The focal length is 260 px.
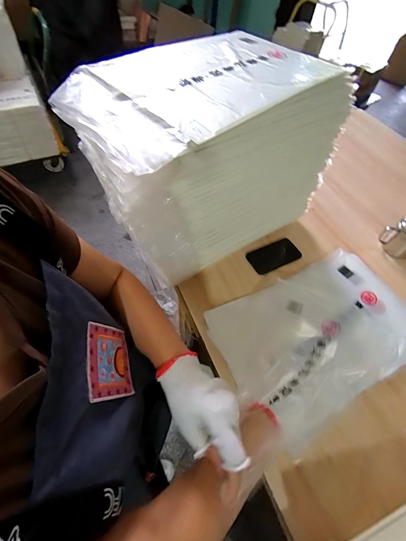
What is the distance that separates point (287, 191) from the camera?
584mm

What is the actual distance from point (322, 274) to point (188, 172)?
1.650ft

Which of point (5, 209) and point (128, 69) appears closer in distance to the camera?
point (5, 209)

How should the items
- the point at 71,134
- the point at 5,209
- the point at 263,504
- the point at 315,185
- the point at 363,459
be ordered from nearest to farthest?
1. the point at 5,209
2. the point at 363,459
3. the point at 315,185
4. the point at 263,504
5. the point at 71,134

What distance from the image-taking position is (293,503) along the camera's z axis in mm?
444

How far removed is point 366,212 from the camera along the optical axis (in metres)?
0.887

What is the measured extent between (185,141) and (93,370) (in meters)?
0.291

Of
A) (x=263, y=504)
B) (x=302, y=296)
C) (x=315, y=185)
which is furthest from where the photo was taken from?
(x=263, y=504)

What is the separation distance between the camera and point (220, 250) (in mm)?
635

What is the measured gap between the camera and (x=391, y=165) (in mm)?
1009

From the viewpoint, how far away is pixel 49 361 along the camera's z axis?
0.721 ft

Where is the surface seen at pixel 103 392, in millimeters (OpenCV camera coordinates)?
(-104, 128, 276)

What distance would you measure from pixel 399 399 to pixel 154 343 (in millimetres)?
541

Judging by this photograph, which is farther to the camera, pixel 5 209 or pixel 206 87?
pixel 206 87

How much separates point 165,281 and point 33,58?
2.516m

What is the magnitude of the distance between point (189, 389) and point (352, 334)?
0.473 m

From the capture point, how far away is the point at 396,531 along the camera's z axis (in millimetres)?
386

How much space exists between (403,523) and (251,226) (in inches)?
22.32

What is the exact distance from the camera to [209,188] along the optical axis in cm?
43.6

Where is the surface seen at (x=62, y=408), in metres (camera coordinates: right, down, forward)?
(-0.120, 0.118, 0.223)

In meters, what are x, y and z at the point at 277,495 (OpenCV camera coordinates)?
(0.126, 0.383, 0.448)

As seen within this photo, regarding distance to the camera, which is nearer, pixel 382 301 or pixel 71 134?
pixel 382 301

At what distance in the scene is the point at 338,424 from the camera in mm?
503
